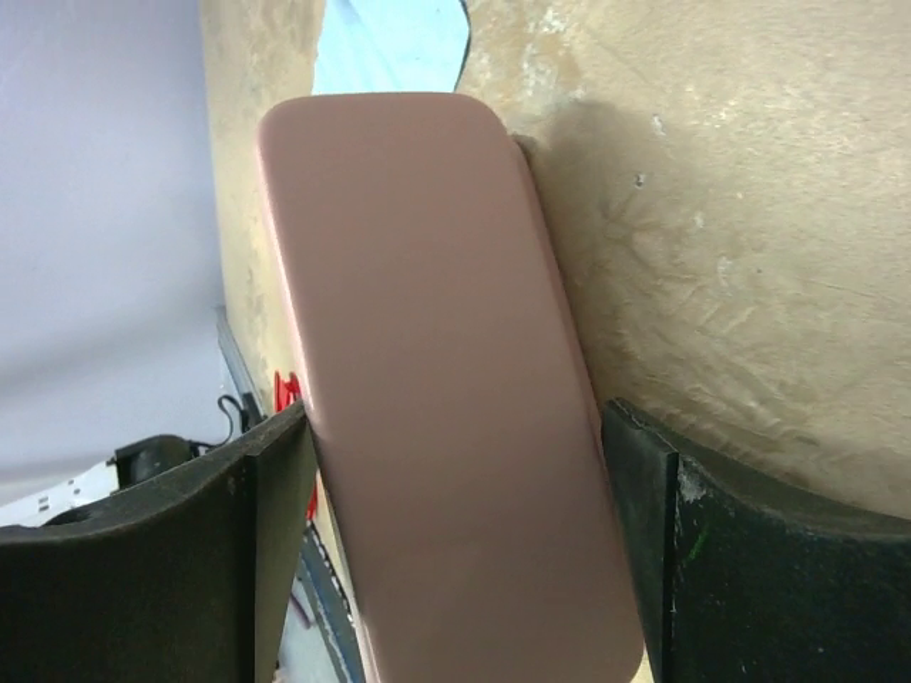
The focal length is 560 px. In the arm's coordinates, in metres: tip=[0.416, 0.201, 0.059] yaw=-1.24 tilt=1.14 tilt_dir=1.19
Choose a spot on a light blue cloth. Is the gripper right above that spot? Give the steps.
Light blue cloth: pixel (390, 46)
Where the gripper would land: (586, 381)
Offset right in the picture ≈ -0.122 m
Offset up in the picture ≈ 0.119 m
Picture right, in the arm's axes = (cos(yaw), sin(yaw)) = (cos(-1.24), sin(-1.24)) = (0.325, -0.946)
Picture up, in the arm's axes = (-sin(yaw), cos(yaw)) = (0.946, 0.325)
Move = offset right × picture right + offset up × picture up = -0.122 × (0.325, -0.946) + 0.119 × (0.946, 0.325) = (0.073, 0.154) m
Target = tip + move = (0.416, 0.201) + (0.073, 0.154) = (0.489, 0.355) m
Distance to move = √(0.073² + 0.154²) = 0.170 m
Lined up (within 0.02 m)? 0.170 ≥ 0.02, so no
